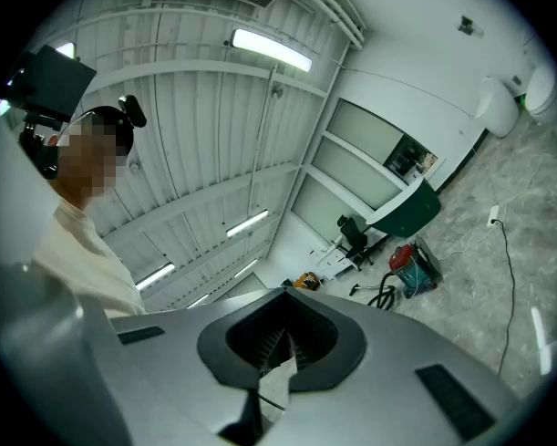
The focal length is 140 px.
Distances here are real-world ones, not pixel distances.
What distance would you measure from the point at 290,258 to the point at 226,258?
2565mm

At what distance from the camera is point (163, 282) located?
98.85 inches

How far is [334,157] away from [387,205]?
1.55m

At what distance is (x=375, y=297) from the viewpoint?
1411 millimetres

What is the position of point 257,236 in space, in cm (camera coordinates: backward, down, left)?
(-483.2, 48.3, 73.9)

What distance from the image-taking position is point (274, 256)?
6.38m

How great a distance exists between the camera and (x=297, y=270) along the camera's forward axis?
18.352ft

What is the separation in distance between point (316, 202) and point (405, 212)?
2334 millimetres

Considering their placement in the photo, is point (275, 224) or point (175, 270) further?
point (275, 224)

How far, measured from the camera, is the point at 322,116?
2.40 m

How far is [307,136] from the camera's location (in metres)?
2.74

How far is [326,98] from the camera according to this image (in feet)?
6.51

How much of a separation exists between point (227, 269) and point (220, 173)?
3777 millimetres

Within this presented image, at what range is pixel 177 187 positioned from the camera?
1.66 metres

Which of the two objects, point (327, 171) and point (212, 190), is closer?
point (212, 190)

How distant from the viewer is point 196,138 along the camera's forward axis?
55.12 inches

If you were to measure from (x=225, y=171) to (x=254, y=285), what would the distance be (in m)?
5.37

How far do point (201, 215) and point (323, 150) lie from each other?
2947mm

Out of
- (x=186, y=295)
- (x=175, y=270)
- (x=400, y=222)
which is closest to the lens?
(x=400, y=222)

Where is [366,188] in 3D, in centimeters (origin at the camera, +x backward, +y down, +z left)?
(-260.5, -74.6, -189.6)

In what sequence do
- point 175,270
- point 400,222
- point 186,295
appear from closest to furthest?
point 400,222 < point 175,270 < point 186,295

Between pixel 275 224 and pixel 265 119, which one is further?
pixel 275 224

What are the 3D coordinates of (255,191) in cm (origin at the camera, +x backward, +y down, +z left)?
(-306.0, -69.9, 51.6)
